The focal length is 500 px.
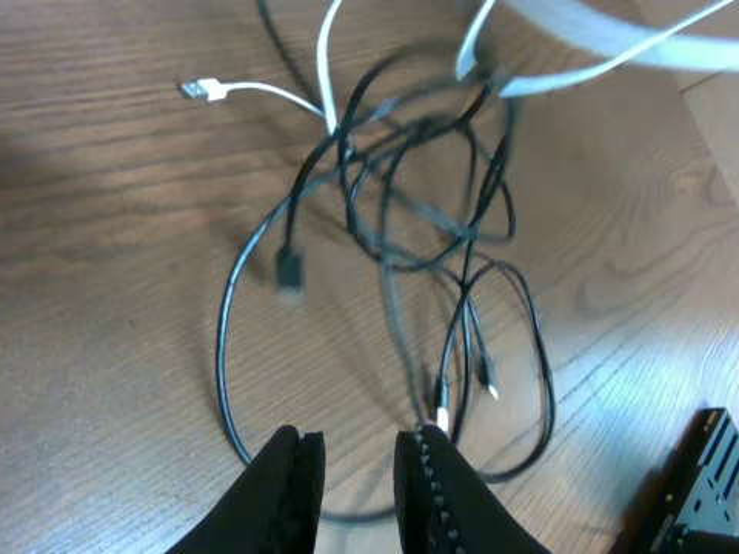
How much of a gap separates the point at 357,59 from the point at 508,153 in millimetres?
172

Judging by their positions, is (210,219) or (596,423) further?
(596,423)

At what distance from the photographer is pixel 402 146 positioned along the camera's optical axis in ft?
1.321

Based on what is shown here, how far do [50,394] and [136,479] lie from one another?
0.189 ft

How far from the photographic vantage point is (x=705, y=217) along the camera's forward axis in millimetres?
693

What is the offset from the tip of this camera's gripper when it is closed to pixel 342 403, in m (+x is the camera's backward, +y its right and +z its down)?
(-0.219, -0.014, 0.046)

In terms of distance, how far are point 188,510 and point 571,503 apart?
306mm

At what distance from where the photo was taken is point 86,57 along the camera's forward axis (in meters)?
0.281

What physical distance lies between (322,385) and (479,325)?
149 millimetres

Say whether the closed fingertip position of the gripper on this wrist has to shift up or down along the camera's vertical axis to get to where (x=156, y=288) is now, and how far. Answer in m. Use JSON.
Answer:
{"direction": "up", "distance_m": 0.028}

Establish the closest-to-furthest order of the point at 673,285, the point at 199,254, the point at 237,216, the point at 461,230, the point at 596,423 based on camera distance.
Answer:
the point at 199,254 → the point at 237,216 → the point at 461,230 → the point at 596,423 → the point at 673,285

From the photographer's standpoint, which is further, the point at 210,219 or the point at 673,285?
the point at 673,285

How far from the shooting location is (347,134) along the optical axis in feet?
1.226

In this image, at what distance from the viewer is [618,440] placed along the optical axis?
18.06 inches

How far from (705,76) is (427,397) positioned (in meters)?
0.703

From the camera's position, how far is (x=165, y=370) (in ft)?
0.860

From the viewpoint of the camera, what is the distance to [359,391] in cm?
32.4

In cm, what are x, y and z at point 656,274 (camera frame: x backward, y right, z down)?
(-57.7, 33.0, -0.3)

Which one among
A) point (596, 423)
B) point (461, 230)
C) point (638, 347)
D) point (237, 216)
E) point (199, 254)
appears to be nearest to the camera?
point (199, 254)

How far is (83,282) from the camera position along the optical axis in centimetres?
25.0

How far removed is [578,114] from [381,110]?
0.956 feet

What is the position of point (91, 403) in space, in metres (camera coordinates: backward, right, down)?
(-0.239, -0.135, 0.062)

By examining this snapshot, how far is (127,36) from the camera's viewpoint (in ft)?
0.974

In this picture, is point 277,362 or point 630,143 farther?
point 630,143

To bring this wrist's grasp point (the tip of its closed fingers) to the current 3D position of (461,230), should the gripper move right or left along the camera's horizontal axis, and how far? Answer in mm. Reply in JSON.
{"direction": "right", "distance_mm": 78}

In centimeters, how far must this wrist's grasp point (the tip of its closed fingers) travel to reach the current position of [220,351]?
20.0

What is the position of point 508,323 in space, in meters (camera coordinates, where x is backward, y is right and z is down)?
(-0.418, 0.116, 0.039)
